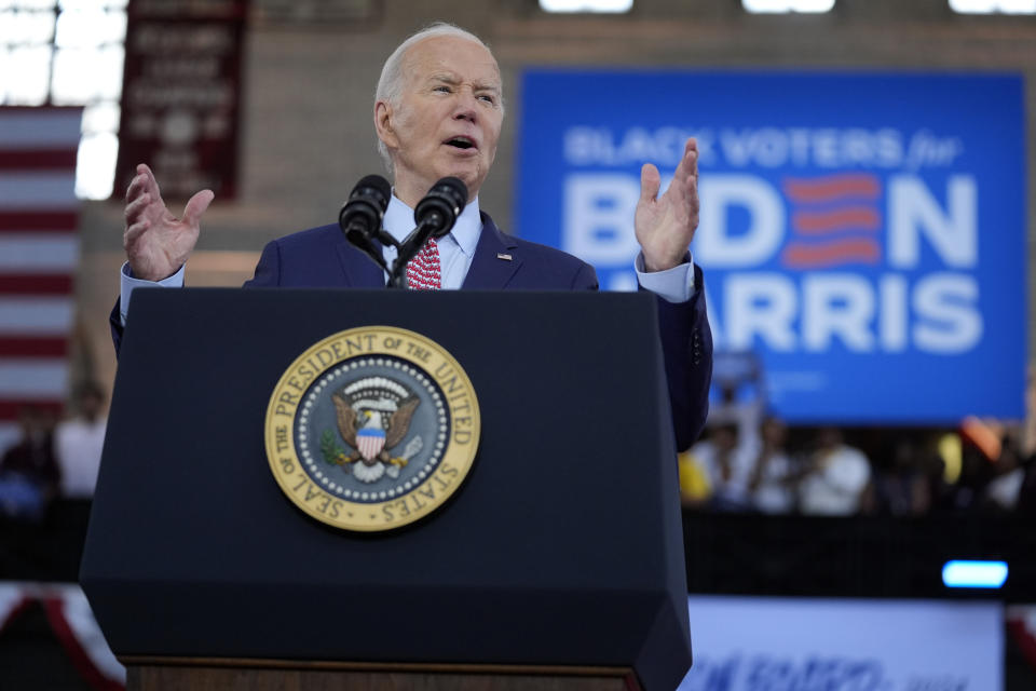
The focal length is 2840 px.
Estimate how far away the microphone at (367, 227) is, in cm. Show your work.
Opposite edges: (377, 174), (374, 262)
True span across the line of sight ≈ 8.6 cm
Apparent span = √((377 − 374)² + (262 − 174)²) = 88 px
Distance from the camera = focal length × true span / apparent span = 2840 × 8.6 / 88 = 277.5 cm
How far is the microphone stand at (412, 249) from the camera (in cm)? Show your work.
Opposite edges: (417, 208), (417, 289)
True span across the line of sight ≈ 7.9 cm
Apparent span = 289 − 208 = 81 px
Distance from the camera = focal length × true span / apparent span = 2840 × 7.9 / 81 = 277.0 cm
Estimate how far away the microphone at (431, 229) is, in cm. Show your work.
Opposite edges: (463, 183), (387, 284)
True span across the line of sight ≈ 12.6 cm
Apparent span = √((463 − 387)² + (284 − 183)²) = 126 px
Distance from the camera = focal length × true span / apparent span = 2840 × 12.6 / 126 = 284.0 cm
